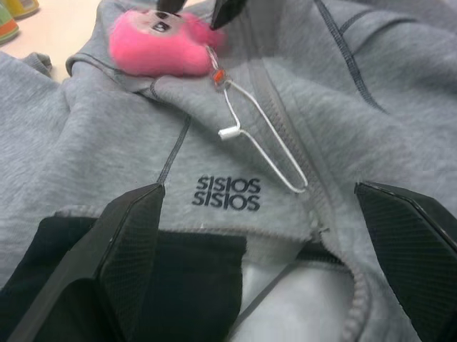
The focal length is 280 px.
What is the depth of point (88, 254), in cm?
6.0
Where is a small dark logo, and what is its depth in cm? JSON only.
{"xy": [226, 192], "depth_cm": 15.0}
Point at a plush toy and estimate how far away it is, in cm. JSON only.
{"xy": [153, 43], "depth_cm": 19.7}
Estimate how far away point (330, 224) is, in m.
0.12
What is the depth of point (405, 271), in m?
0.07
